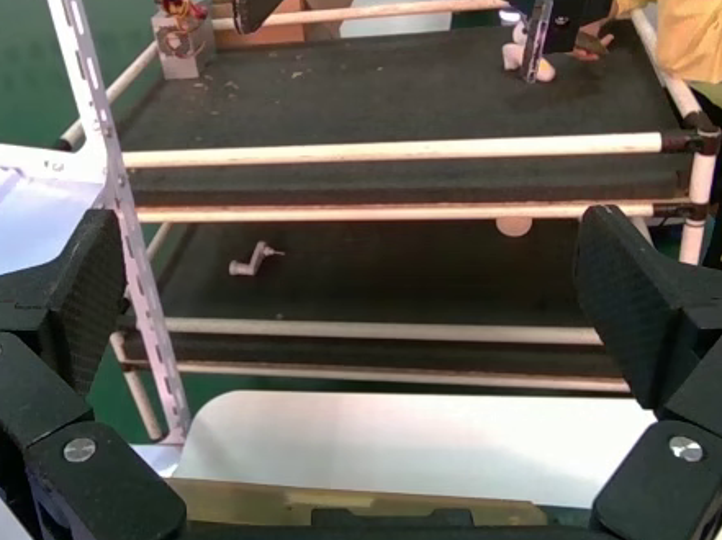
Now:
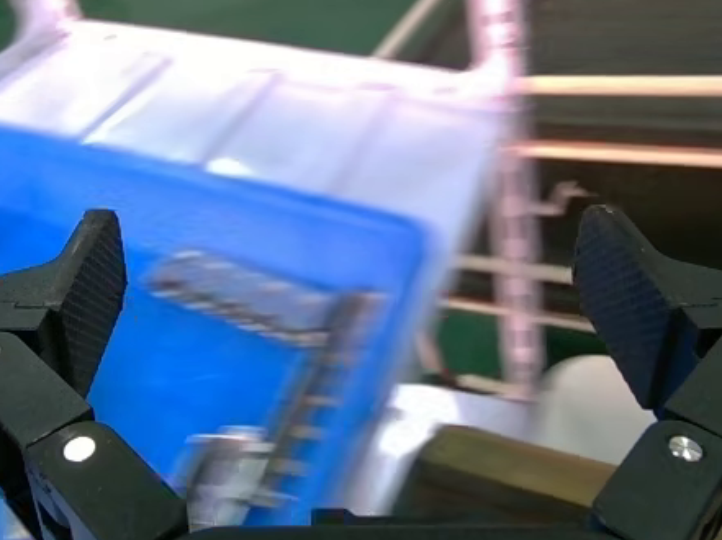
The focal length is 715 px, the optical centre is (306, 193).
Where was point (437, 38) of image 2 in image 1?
[128, 119]
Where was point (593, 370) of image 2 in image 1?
[233, 405]
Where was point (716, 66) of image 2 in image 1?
[357, 136]
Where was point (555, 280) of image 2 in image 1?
[256, 333]
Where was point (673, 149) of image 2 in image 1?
[321, 208]
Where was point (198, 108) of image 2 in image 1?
out of view
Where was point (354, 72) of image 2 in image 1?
out of view
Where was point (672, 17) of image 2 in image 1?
[329, 95]
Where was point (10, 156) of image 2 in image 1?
out of view
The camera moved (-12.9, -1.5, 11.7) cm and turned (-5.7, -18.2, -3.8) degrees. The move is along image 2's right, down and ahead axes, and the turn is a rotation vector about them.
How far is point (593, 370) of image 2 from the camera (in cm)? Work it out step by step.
Match in image 1: (233, 405)
Lens distortion: small
With the camera's turn undone = (233, 405) rotated by (5.7, 18.2, 3.8) degrees = (450, 334)
Disparity in x = 450 - 593 = -143 px
Pixels from centre = 450 - 306 = 144 px
Depth = (focal length * move right - pixels from centre * move ahead) / disparity = (715 * (-12.9) - 144 * 11.7) / (-143) = (-9223.5 - 1684.8) / (-143) = -10908.3 / (-143) = 76.3 cm
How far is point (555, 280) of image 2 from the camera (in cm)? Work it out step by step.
Match in image 1: (256, 333)
Lens distortion: small
With the camera's turn undone = (256, 333) rotated by (5.7, 18.2, 3.8) degrees = (479, 267)
Disparity in x = 479 - 555 = -76 px
Pixels from centre = 479 - 306 = 173 px
Depth = (focal length * move right - pixels from centre * move ahead) / disparity = (715 * (-12.9) - 173 * 11.7) / (-76) = (-9223.5 - 2024.1) / (-76) = -11247.6 / (-76) = 148.0 cm
